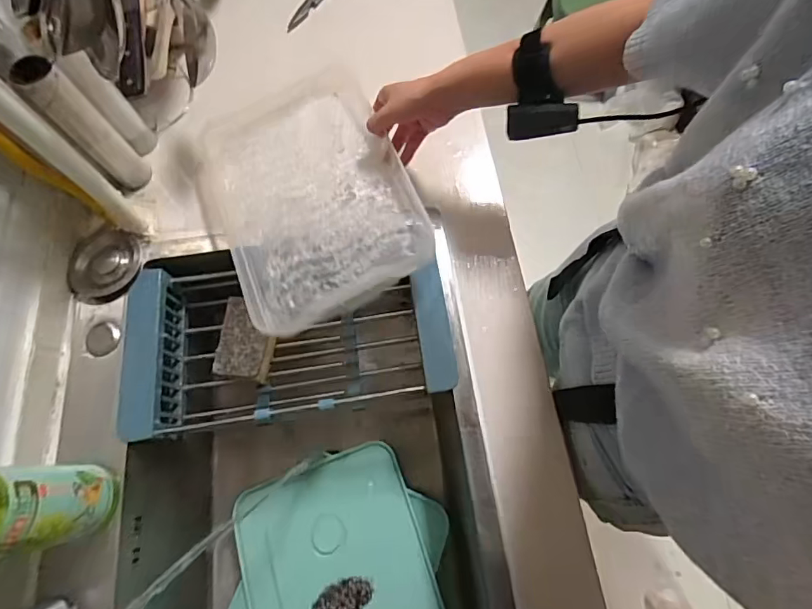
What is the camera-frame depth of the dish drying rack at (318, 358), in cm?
60.0
